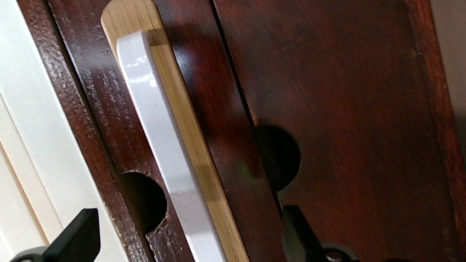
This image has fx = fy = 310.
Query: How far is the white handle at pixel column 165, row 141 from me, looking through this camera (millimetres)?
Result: 141
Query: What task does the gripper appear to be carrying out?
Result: The gripper appears to be approaching a cabinet in order to open it.
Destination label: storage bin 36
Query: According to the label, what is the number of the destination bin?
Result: The destination is bin number 36.
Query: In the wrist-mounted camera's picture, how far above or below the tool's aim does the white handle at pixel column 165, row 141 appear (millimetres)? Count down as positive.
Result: -35
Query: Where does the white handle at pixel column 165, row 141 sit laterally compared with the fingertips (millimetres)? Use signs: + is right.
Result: -9
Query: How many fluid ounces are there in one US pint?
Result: 16 US fluid ounces
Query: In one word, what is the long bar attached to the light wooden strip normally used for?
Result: Pulling
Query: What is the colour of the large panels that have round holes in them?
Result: Dark reddish-brown
